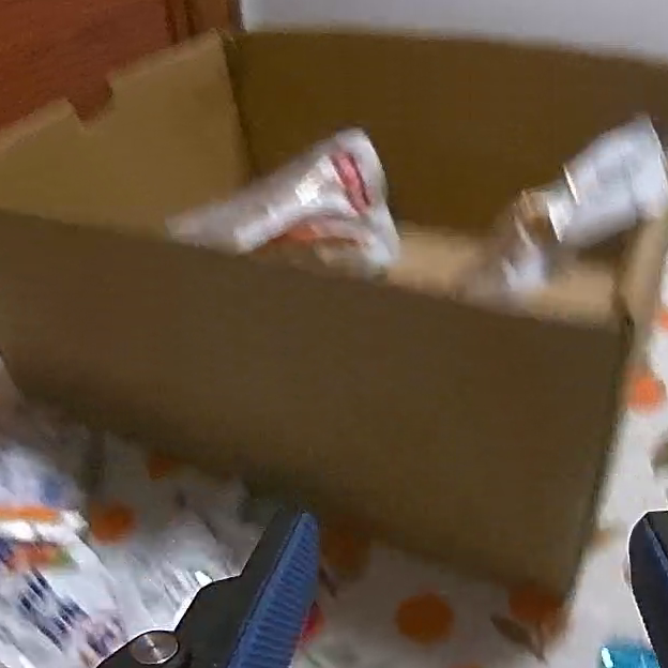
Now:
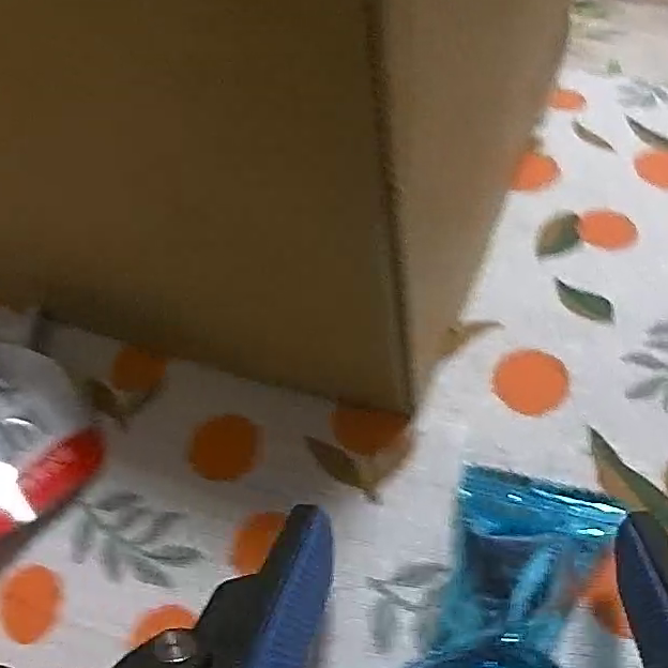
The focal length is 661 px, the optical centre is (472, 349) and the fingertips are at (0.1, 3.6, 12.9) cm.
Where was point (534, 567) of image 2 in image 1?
out of view
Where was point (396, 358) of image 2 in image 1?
[571, 566]
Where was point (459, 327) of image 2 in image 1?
[599, 527]
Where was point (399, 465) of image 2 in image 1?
[559, 635]
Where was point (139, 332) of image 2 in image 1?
[340, 518]
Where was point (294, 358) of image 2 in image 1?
[487, 558]
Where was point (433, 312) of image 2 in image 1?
[587, 520]
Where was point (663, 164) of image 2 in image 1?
out of view
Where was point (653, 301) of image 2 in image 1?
out of view
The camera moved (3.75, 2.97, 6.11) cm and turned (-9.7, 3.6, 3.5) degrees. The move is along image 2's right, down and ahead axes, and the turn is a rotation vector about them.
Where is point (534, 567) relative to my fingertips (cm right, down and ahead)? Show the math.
Match in image 1: out of view, so can't triangulate
Estimated depth ≈ 12.1 cm
Right of the camera ≈ 1.2 cm
Down from the camera ≈ 4.2 cm
Offset = (right, down, depth) - fingertips = (1.2, 4.2, 12.1) - (0.1, 3.6, 12.9) = (1.1, 0.6, -0.8) cm
Between the fingers? yes
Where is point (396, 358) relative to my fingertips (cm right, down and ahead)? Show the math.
Match in image 1: (571, 566)
Lens distortion: small
With the camera's turn undone = (571, 566) rotated by (9.7, -3.6, -3.5) degrees = (535, 442)
Disparity in x = 535 - 396 = 139 px
Pixels from centre = 535 - 472 = 63 px
Depth = (focal length · move right - pixels from centre · move ahead) / disparity = (661 · 3.75 - 63 · 6.11) / 139 = (2478.75 - 384.93) / 139 = 2093.82 / 139 = 15.1 cm
Right of the camera = (x - centre x) · depth / focal length = (396 - 472) · 15.1 / 661 = -1.7 cm
Down from the camera = (y - centre y) · depth / focal length = (358 - 349) · 15.1 / 661 = 0.2 cm
Offset = (right, down, depth) - fingertips = (-1.7, 0.2, 15.1) - (0.1, 3.6, 12.9) = (-1.8, -3.4, 2.2) cm
Between the fingers? no
